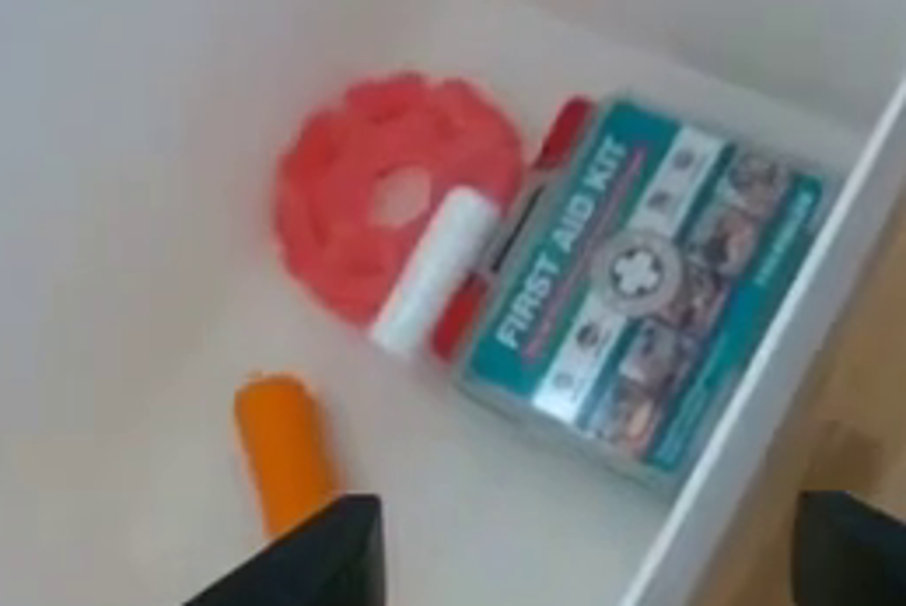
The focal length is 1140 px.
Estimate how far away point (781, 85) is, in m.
0.483
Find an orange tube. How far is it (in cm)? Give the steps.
Location: (281, 450)
Edges: (248, 463), (329, 440)
Size in pixels = √((329 − 248)² + (463 − 440)²) = 84 px
Real size ≈ 3.7 cm
Depth = focal length × real size / size in pixels = 1140 × 3.7 / 84 = 50.2 cm
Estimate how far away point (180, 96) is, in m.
0.479
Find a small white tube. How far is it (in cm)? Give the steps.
Location: (432, 278)
Edges: (387, 347), (483, 192)
Size in pixels = √((483 − 387)² + (347 − 192)²) = 182 px
Real size ≈ 7.7 cm
Depth = focal length × real size / size in pixels = 1140 × 7.7 / 182 = 48.2 cm
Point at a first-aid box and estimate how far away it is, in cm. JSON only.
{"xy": [634, 281], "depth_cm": 45.3}
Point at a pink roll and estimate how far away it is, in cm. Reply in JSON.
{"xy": [383, 180], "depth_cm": 51.3}
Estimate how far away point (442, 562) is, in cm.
48.8
